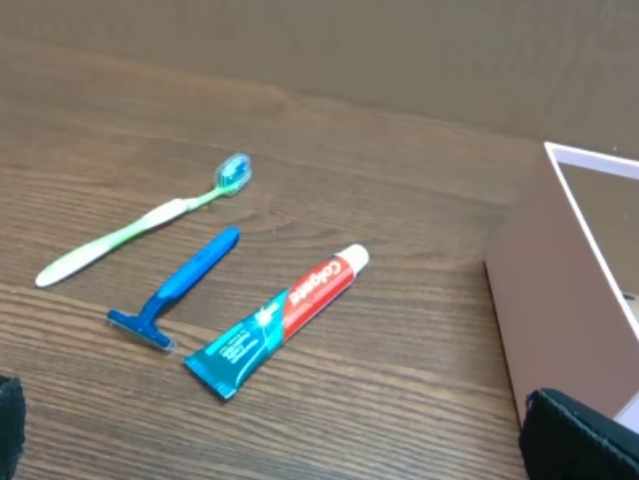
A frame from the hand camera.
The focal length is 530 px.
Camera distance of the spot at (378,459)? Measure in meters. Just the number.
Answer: 0.265
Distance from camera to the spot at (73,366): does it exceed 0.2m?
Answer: Yes
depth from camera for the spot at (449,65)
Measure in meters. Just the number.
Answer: 0.574
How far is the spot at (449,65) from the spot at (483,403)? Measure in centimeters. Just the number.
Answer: 39.0
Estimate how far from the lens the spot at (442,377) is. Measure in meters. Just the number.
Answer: 0.315
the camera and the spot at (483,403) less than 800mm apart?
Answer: Yes
